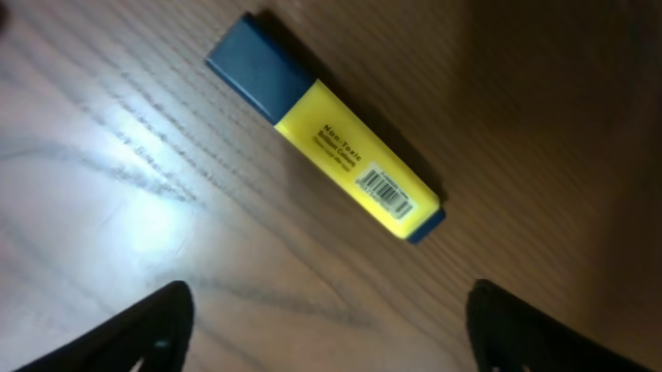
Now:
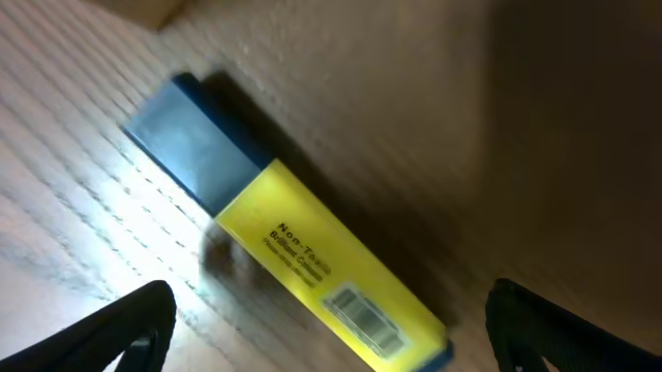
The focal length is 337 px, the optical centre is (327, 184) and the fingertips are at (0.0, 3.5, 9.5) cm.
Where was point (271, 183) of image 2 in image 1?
[317, 96]
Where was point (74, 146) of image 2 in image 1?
[151, 78]
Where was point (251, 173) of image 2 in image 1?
[302, 89]
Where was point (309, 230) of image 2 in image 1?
[345, 130]
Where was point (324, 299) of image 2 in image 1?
[356, 179]
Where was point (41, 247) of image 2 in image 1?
[131, 163]
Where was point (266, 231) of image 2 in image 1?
[315, 131]
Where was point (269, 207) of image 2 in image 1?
[316, 113]
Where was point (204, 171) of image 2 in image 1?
[267, 89]
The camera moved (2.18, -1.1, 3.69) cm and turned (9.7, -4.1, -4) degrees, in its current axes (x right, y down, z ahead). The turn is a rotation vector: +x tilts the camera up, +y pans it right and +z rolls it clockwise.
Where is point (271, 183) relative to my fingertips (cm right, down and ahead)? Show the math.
In image 1: (317, 96)
Lens distortion: small
Without the rotation = (317, 96) rotated by (-9.7, 4.1, 4) degrees = (345, 155)
Shift in x = 345 - 271 = 74 px
Pixels from centre = 345 - 327 = 18 px
Depth = (focal length * move right - pixels from centre * move ahead) / shift = (337 * 2.18 - 18 * 3.69) / 74 = (734.66 - 66.42) / 74 = 668.24 / 74 = 9.0 cm
Right of the camera = (x - centre x) * depth / focal length = (271 - 327) * 9.0 / 337 = -1.5 cm
Down from the camera = (y - centre y) * depth / focal length = (183 - 184) * 9.0 / 337 = 0.0 cm
Offset = (right, down, depth) - fingertips = (-1.5, 0.0, 9.0) - (0.0, 3.5, 9.5) = (-1.5, -3.5, -0.5) cm
If I closed now, would that point be between the fingertips? no
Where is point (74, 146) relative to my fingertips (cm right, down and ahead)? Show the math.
In image 1: (151, 78)
Lens distortion: small
Without the rotation = (151, 78) rotated by (-9.7, 4.1, 4) degrees = (192, 130)
Shift in x = 192 - 74 = 118 px
Pixels from centre = 192 - 327 = -135 px
Depth = (focal length * move right - pixels from centre * move ahead) / shift = (337 * 2.18 - (-135) * 3.69) / 118 = (734.66 - (-498.15)) / 118 = 1232.81 / 118 = 10.4 cm
Right of the camera = (x - centre x) * depth / focal length = (74 - 327) * 10.4 / 337 = -7.8 cm
Down from the camera = (y - centre y) * depth / focal length = (146 - 184) * 10.4 / 337 = -1.2 cm
Offset = (right, down, depth) - fingertips = (-7.8, -1.2, 10.4) - (0.0, 3.5, 9.5) = (-7.8, -4.7, 0.9) cm
If I closed now, would that point be between the fingertips? no
